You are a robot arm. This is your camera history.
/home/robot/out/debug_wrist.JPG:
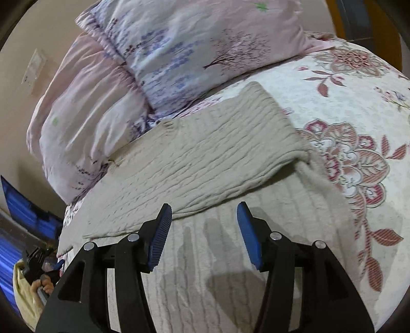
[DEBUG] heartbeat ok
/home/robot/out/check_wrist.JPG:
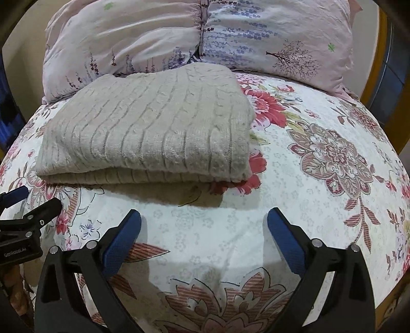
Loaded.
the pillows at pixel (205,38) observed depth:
268 mm
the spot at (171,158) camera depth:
88 mm
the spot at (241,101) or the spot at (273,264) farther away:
the spot at (241,101)
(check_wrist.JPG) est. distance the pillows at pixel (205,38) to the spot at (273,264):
408 mm
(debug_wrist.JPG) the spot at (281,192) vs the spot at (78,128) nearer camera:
the spot at (281,192)
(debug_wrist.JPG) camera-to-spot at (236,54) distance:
236 mm
